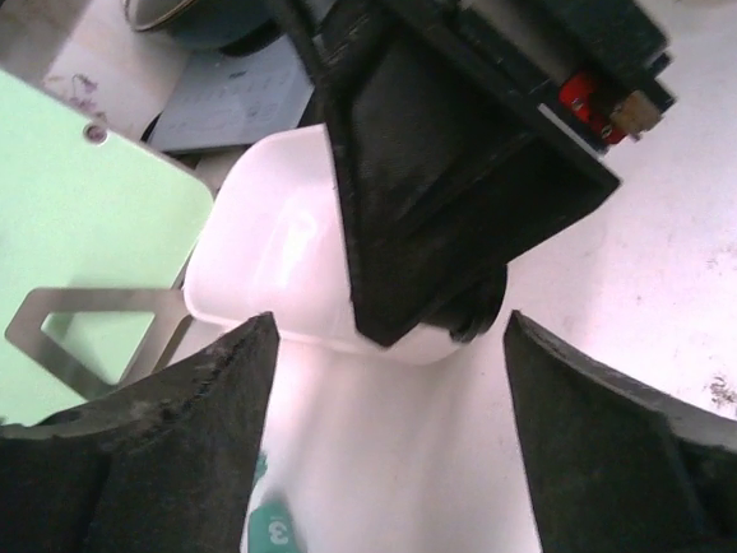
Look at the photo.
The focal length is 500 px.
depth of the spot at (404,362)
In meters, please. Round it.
0.32 meters.
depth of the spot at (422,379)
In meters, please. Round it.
0.31 meters.
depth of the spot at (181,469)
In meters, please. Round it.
0.08 meters.
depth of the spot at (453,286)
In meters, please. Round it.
0.14 meters.
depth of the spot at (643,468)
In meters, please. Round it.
0.07 meters.
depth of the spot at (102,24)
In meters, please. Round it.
0.56 meters.
